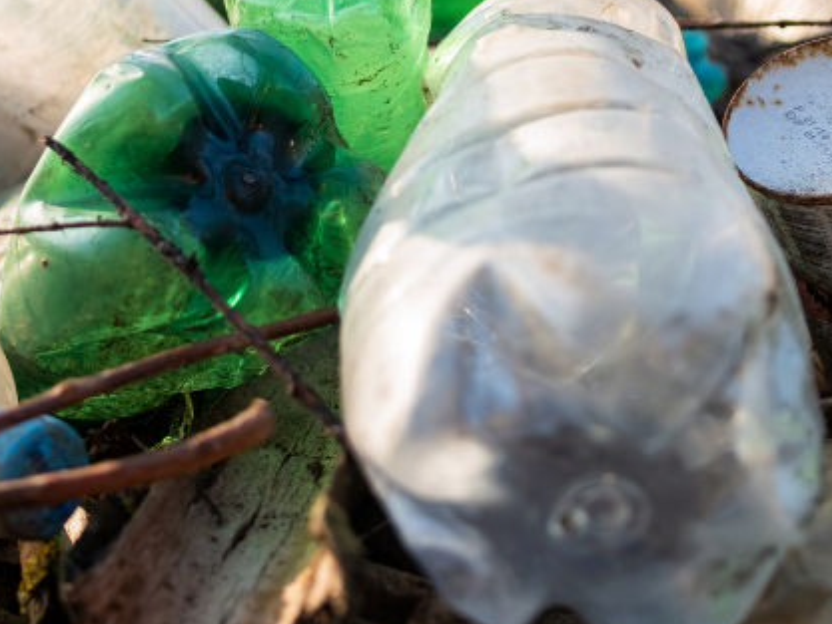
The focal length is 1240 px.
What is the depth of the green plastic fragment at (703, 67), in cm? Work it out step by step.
Endpoints: (689, 29), (722, 96)
True size ≈ 3.4 cm
Size in the image = √((722 − 689)² + (96 − 29)²) = 75 px
Depth = focal length × true size ÷ size in the image = 1240 × 3.4 ÷ 75 = 56.2 cm
